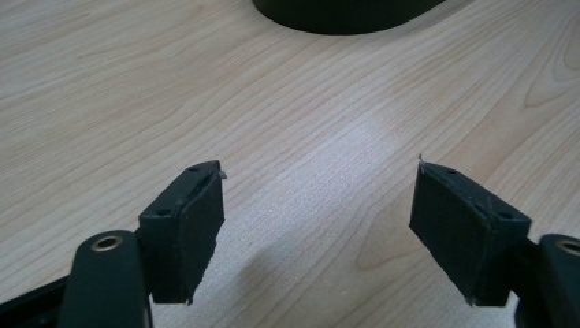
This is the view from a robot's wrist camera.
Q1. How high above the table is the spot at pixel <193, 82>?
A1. 0.0 cm

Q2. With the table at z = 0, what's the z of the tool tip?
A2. 2.1 cm

